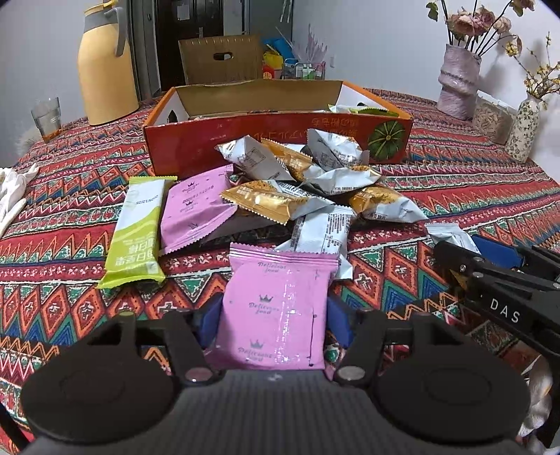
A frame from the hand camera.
| range to the pink snack packet located at 277,308 | 13.7 cm. |
| range to the open orange-red box located at 196,147 | 25.6 cm. |
| range to the yellow jug located at 105,70 | 40.1 cm. |
| range to the green packet located at 137,231 | 19.2 cm. |
| range to pixel 361,268 | 19.4 cm. |
| range to pixel 123,37 | 36.6 cm. |
| pixel 379,150 z-depth | 30.4 cm. |
